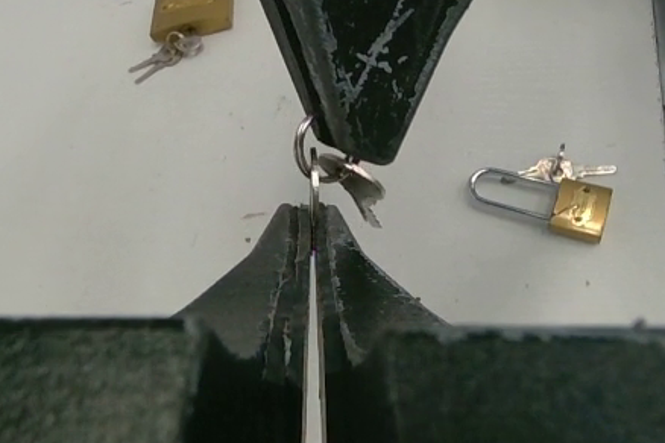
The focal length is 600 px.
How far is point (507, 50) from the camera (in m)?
0.388
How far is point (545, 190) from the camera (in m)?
0.330
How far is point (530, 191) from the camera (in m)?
0.332
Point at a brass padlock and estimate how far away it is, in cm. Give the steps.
Position in the image: (580, 208)
Opposite edges: (469, 182), (606, 216)
Size in the image = √((606 − 469)² + (216 − 182)²) = 141 px
Physical size ≈ 7.4 cm
Distance = focal length × physical size / size in the image = 600 × 7.4 / 141 = 31.5 cm
